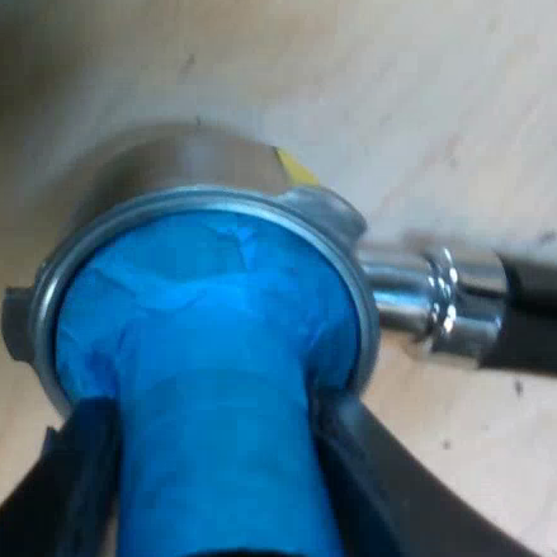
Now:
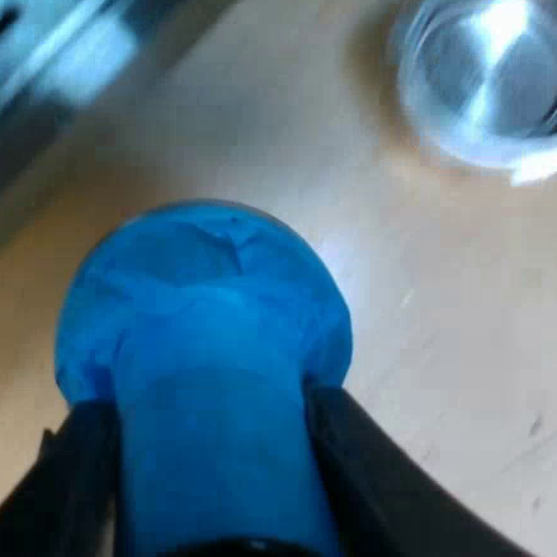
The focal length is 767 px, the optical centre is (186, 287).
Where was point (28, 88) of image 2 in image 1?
out of view
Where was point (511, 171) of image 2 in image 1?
hidden
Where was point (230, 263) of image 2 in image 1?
moved
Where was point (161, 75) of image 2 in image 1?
out of view
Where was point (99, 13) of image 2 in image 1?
out of view
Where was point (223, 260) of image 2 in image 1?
moved
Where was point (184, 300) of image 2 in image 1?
moved
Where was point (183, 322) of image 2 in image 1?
moved
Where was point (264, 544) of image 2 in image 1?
moved
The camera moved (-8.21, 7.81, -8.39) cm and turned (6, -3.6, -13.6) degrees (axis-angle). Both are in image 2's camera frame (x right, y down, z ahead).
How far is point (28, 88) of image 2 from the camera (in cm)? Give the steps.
Match in image 1: out of view, so can't triangulate
Estimated depth ≈ 19.4 cm
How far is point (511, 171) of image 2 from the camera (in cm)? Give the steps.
Match in image 1: hidden, so can't triangulate
Estimated depth ≈ 25.4 cm
